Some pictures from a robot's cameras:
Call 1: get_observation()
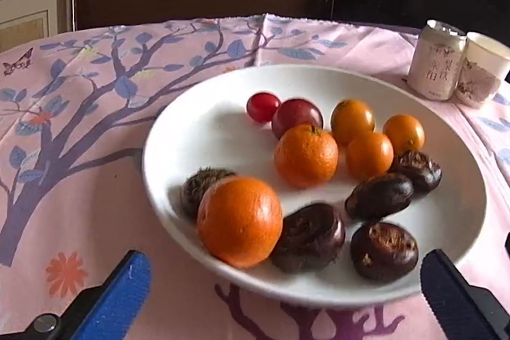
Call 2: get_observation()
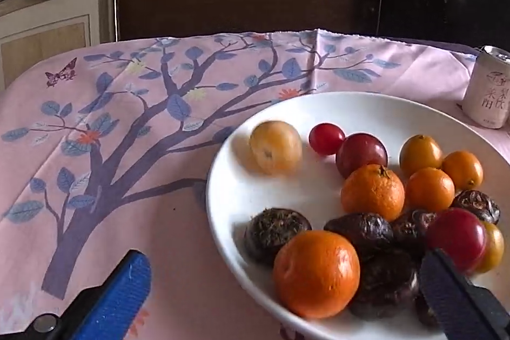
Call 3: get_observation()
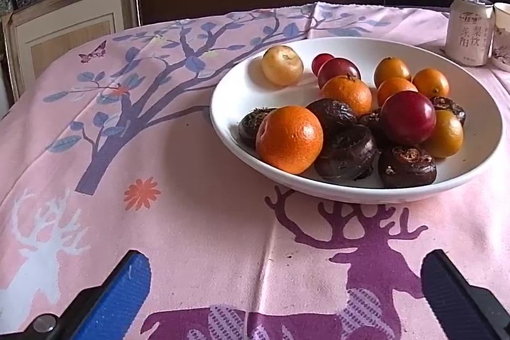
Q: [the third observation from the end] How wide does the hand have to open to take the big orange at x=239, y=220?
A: Best guess: 4.2 cm.
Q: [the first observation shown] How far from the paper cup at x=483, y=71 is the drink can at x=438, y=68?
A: The distance is about 6.1 cm.
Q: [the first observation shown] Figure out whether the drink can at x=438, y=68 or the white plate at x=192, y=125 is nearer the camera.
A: The white plate is the nearer one.
